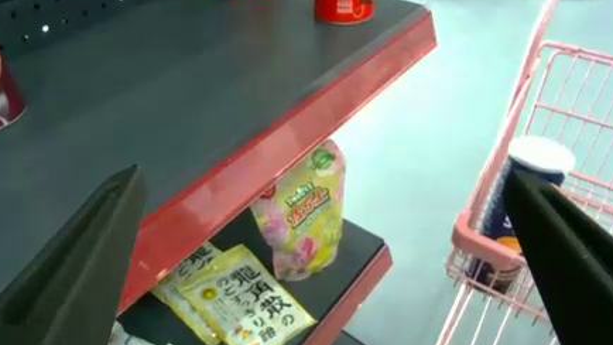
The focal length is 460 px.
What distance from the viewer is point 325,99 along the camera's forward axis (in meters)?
0.413

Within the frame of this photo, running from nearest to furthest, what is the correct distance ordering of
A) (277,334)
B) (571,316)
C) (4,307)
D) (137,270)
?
(4,307) → (571,316) → (137,270) → (277,334)

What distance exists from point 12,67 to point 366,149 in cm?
146.5

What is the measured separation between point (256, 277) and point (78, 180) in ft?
1.484

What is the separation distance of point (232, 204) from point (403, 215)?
127.7 centimetres

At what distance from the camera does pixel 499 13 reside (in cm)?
278.0

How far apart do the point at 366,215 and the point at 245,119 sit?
1.231 meters

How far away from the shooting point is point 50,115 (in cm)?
40.2

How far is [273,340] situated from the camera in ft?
2.176

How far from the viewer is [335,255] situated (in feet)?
2.594

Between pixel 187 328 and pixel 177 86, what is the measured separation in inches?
16.69

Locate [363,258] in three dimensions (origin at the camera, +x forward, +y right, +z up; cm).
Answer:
(79.0, 9.8, -14.8)

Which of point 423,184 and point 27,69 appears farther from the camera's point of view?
point 423,184

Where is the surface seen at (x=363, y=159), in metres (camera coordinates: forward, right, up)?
(1.791, 0.219, 0.047)

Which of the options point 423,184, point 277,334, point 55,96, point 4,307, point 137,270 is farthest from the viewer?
point 423,184

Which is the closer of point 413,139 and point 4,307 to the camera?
point 4,307

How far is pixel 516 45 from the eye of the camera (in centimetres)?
249.5

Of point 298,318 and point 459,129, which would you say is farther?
point 459,129

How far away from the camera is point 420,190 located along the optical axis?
1658 millimetres

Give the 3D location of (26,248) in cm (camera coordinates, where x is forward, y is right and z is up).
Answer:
(28.4, -17.7, -4.8)

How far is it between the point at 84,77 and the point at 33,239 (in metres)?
0.217

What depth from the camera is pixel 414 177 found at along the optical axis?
5.611ft

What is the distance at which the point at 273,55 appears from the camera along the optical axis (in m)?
0.457
